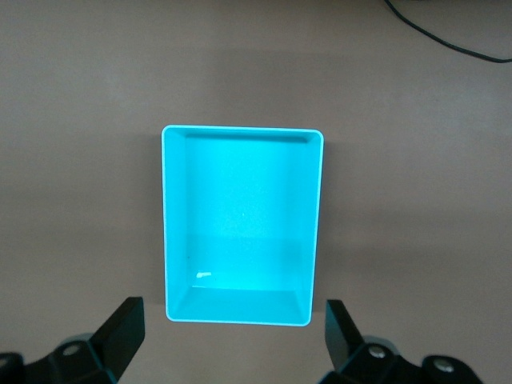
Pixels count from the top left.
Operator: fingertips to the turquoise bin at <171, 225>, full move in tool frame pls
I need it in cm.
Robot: left by 12.7 / down by 3.2 / forward by 34.2
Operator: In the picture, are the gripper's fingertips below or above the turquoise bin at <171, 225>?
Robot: below
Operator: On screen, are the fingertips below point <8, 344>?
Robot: no
